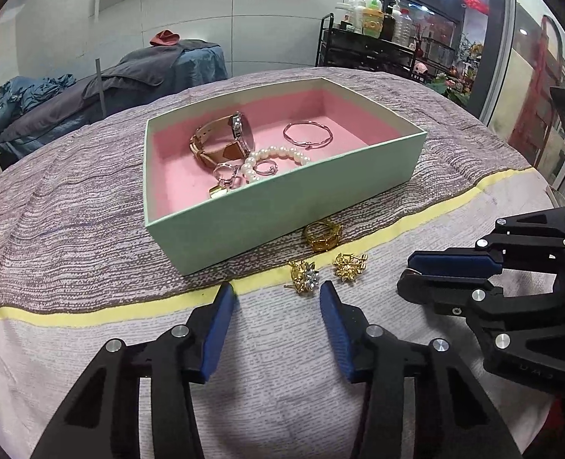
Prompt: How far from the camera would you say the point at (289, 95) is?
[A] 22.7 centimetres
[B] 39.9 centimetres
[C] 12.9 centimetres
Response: A

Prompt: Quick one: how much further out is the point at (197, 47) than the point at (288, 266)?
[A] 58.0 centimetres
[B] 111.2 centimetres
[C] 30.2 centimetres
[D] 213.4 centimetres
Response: A

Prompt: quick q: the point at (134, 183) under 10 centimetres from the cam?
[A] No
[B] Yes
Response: A

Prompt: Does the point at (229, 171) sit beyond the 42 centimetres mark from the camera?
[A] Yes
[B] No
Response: B

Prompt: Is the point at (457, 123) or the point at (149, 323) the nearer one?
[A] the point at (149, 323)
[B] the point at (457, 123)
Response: A

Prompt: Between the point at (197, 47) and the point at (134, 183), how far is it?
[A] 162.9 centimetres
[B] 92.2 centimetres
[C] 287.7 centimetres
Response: B

